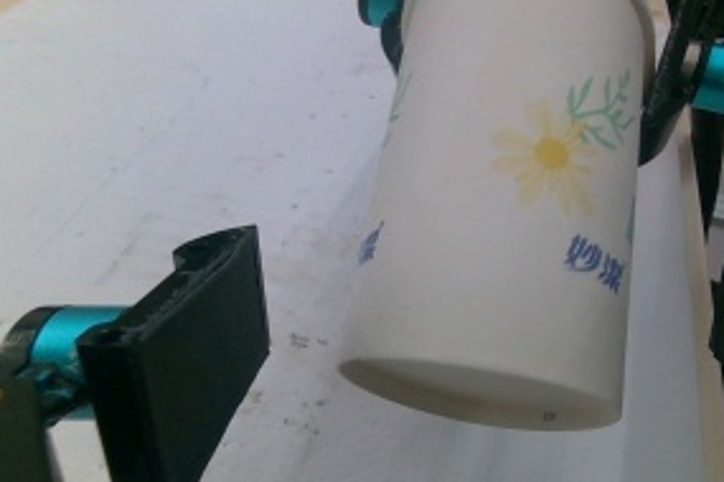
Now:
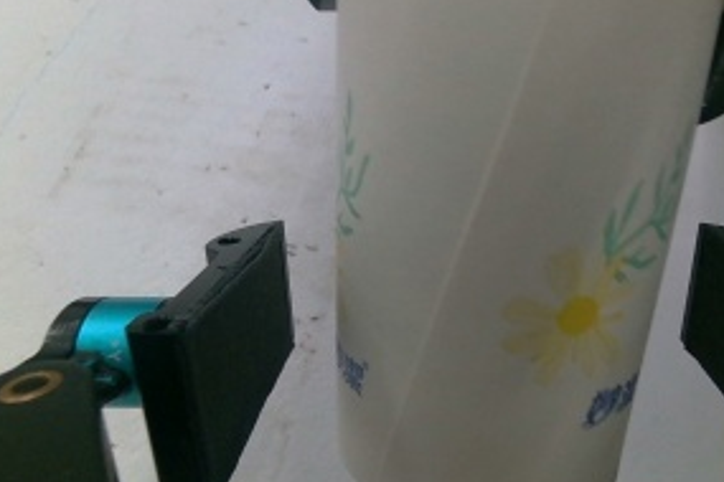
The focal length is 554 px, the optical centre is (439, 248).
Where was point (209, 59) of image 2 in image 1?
[248, 181]
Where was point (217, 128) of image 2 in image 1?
hidden
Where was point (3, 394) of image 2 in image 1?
on the gripper
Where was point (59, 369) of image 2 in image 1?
on the gripper
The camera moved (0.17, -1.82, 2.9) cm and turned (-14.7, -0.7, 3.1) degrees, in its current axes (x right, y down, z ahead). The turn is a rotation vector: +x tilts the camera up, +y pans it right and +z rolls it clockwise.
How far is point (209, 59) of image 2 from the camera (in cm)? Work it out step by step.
Same point in image 1: (248, 181)
Lens distortion: small
Corrected for the turn = (248, 181) rotated by (14.7, 0.7, -3.1) degrees = (236, 41)
Disparity in x = 236 - 209 = 27 px
Pixels from centre = 236 - 439 = -203 px
Depth = (focal length · move right - pixels from centre · move ahead) / disparity = (554 · 0.17 - (-203) · 2.9) / 27 = (94.18 - (-588.7)) / 27 = 682.88 / 27 = 25.3 cm
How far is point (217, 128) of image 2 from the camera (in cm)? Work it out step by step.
Same point in image 1: hidden, so can't triangulate
Estimated depth ≈ 23.1 cm
